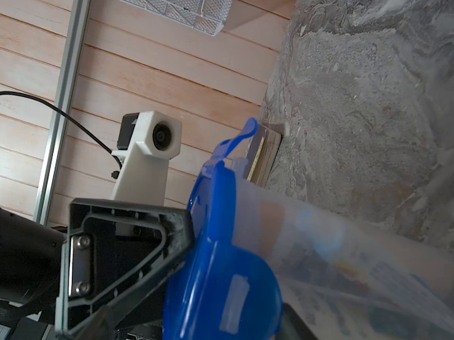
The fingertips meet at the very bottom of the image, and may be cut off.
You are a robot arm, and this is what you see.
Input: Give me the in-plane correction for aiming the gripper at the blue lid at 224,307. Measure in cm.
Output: 0.9 cm right, 0.8 cm up
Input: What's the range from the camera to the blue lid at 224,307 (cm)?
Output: 9.0 cm
